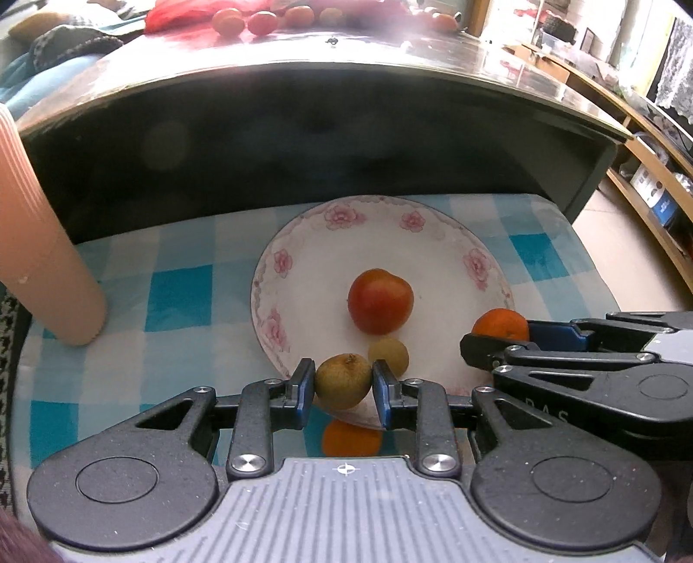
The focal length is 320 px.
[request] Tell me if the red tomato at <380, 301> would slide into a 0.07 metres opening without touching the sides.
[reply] yes
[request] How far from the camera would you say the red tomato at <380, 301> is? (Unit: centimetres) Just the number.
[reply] 19.6
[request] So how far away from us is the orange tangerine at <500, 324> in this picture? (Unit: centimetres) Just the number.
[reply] 16.6
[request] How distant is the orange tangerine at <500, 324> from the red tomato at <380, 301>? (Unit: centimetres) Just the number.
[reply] 7.3
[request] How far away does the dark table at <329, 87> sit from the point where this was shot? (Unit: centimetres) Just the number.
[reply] 18.6
